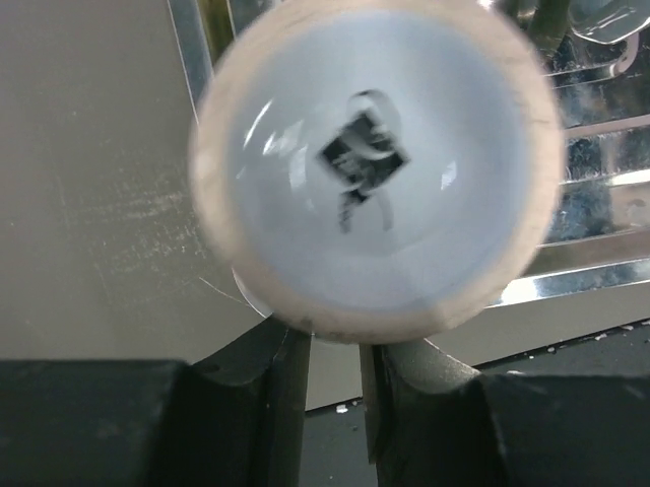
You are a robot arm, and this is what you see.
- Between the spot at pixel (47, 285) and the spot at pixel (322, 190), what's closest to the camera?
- The spot at pixel (322, 190) is nearer the lens.
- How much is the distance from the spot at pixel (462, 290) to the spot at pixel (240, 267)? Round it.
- Best guess: 4 cm.
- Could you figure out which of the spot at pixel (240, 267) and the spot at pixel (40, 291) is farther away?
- The spot at pixel (40, 291), I'd say.
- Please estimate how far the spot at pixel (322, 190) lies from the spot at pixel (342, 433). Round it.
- 16 cm
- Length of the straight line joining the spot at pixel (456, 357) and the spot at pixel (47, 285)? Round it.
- Just about 19 cm.
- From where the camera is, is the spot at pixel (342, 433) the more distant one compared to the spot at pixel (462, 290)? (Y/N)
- Y.
